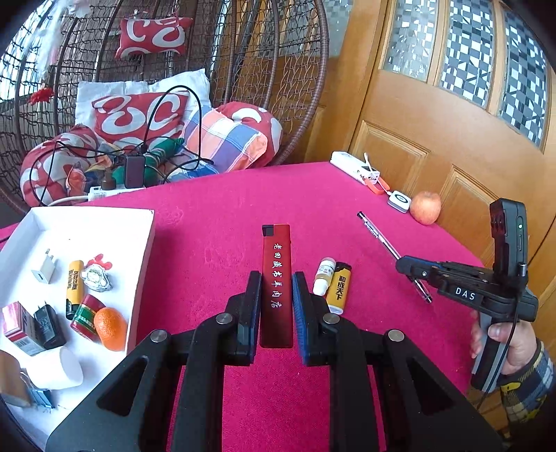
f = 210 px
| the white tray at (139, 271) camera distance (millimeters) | 172 |
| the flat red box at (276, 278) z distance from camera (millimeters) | 120 |
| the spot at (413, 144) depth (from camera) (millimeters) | 481 |
